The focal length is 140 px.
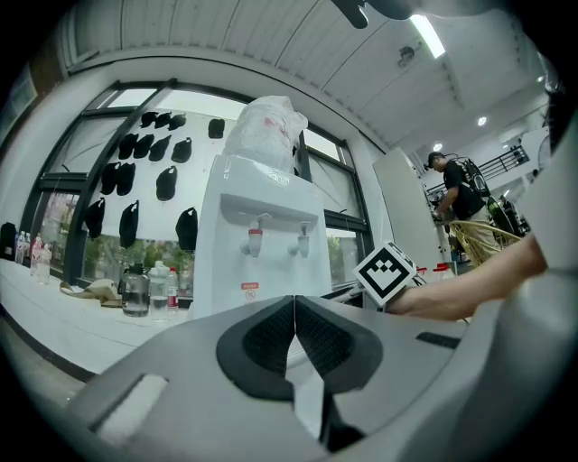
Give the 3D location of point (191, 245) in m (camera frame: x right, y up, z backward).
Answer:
(-0.585, -0.098, -0.698)

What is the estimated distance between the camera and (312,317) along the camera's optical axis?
0.08m

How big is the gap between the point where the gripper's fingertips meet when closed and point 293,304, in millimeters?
13

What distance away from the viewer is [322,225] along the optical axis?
36.7 centimetres

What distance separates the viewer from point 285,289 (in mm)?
284

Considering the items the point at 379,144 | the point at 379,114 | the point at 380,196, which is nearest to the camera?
the point at 380,196

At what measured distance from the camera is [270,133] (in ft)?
1.32

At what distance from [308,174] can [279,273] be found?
3.850 feet

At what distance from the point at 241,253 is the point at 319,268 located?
0.630ft

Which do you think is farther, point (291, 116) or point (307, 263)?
point (291, 116)

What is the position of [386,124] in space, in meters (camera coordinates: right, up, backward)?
(1.738, 1.918, -1.830)

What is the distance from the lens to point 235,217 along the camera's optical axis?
26.3 cm

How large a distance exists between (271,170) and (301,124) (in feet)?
1.47

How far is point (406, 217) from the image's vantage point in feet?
3.81

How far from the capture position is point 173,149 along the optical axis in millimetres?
762

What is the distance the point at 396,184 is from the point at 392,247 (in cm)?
161.2

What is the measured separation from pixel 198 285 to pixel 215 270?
0.121 ft

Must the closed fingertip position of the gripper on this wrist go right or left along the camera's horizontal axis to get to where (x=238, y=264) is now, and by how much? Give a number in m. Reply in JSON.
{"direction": "left", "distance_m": 0.107}

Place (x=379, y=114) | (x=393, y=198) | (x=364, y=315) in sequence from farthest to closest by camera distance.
(x=379, y=114) → (x=393, y=198) → (x=364, y=315)

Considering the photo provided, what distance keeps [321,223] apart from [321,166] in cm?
134.1

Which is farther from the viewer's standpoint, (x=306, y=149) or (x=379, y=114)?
(x=379, y=114)

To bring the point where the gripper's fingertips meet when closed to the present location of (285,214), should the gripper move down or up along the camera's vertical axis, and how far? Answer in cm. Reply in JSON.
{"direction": "up", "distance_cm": 8.8}

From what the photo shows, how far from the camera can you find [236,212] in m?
0.26

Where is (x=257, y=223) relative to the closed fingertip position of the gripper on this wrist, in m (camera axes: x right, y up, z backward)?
(-0.067, 0.064, -0.126)

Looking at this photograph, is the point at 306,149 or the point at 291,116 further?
the point at 306,149

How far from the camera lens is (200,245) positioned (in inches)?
7.52

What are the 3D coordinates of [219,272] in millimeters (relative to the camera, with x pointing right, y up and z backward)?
(-124, -74, -214)
